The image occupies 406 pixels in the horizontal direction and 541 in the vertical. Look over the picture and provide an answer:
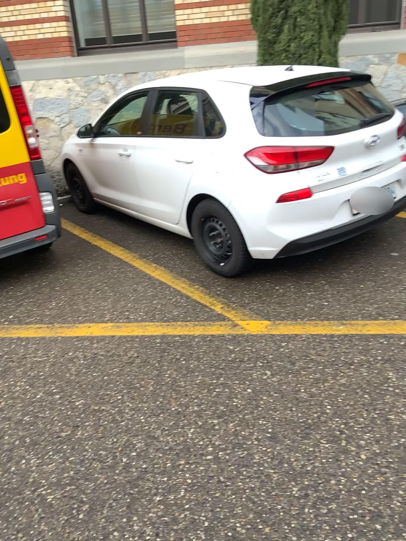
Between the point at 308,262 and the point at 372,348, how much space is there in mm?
1189

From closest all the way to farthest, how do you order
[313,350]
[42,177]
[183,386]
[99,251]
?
1. [183,386]
2. [313,350]
3. [42,177]
4. [99,251]

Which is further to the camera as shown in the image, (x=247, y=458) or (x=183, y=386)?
(x=183, y=386)

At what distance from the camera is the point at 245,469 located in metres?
1.84

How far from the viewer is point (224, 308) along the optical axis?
10.00ft

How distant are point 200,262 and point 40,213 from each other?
1.38 metres

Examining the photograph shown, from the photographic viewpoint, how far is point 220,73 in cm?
338

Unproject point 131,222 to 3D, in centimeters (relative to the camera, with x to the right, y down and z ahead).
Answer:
(-77, -47, 490)

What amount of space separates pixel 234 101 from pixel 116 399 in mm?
2108

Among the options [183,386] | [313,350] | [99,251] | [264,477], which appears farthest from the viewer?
[99,251]

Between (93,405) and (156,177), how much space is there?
2.09 m

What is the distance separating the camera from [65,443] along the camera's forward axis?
2.06 meters

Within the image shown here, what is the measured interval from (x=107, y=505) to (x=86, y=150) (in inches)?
148

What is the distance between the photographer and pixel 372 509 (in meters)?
1.64

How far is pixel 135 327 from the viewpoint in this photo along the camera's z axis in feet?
9.58

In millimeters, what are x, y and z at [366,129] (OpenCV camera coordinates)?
(1140, -945, 3127)

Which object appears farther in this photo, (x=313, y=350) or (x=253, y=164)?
(x=253, y=164)

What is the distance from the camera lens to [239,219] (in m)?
3.11

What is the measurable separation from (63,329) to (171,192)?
1407 mm

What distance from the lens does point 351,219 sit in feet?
10.2

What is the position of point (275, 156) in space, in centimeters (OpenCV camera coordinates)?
(47, -70, 291)

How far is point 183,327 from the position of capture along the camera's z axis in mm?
2873

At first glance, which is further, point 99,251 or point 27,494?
point 99,251
